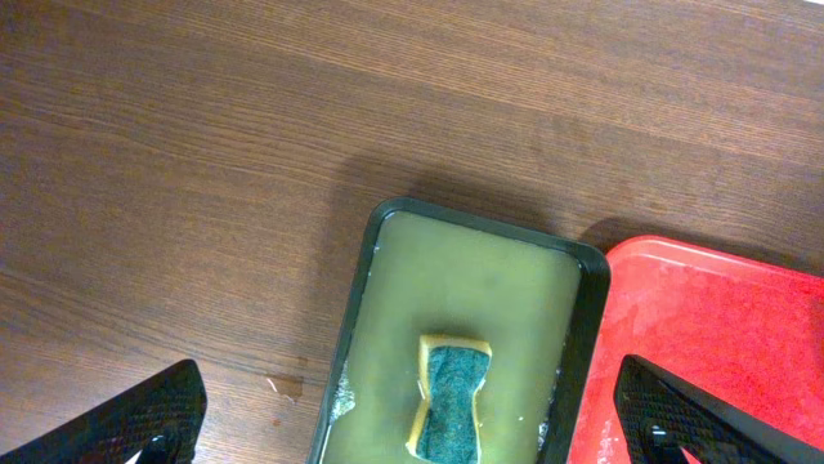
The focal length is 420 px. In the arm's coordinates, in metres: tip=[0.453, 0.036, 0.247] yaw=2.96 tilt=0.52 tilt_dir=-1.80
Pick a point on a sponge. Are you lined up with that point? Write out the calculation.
Sponge: at (453, 356)
Spot straight below the gripper: (405, 294)
Gap right in the picture ≈ 0.038 m
Gap up in the picture ≈ -0.045 m
Picture right, in the arm's axes = (cos(yaw), sin(yaw)) = (cos(2.96), sin(2.96)) = (-0.984, 0.181)
Picture up, in the arm's axes = (-sin(yaw), cos(yaw)) = (-0.181, -0.984)
Move = gap right × picture right + gap up × picture up = 0.038 × (-0.984, 0.181) + (-0.045) × (-0.181, -0.984) = (-0.029, 0.051) m
Goal = tip + move = (0.453, 0.036) + (-0.029, 0.051) = (0.424, 0.087) m
Length of the move = √((-0.029)² + 0.051²) = 0.059 m
Lined up (within 0.02 m)? 0.059 ≥ 0.02, so no
